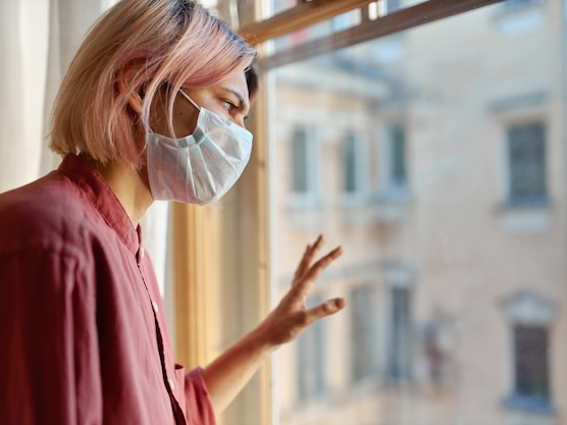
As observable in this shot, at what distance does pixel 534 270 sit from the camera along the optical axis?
263cm

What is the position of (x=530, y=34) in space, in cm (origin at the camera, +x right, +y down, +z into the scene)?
(104, -75, 231)

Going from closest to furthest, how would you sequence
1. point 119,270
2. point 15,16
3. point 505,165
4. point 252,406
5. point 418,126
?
point 119,270
point 15,16
point 252,406
point 505,165
point 418,126

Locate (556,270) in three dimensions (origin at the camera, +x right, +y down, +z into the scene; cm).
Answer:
(113, 24, 227)

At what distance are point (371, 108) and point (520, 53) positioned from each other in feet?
3.91

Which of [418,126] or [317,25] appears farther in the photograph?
[418,126]

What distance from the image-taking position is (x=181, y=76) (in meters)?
0.67

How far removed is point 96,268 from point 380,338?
331 centimetres

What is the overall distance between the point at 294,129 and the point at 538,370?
175 centimetres

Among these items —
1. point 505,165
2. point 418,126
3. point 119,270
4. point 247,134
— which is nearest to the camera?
point 119,270

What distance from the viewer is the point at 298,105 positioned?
320cm

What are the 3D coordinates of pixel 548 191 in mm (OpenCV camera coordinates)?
(1160, -94, 2412)

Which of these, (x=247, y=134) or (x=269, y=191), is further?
(x=269, y=191)

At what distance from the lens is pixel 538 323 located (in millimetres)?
2363

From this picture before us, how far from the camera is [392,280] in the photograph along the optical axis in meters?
3.69

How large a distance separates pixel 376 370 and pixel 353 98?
1843mm

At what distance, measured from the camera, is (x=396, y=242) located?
145 inches

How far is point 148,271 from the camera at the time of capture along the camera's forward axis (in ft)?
2.73

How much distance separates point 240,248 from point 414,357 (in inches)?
100

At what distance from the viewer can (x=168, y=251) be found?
121cm

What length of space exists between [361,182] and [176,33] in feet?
10.4

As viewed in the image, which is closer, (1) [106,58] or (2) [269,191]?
(1) [106,58]

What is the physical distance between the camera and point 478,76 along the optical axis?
3101 millimetres
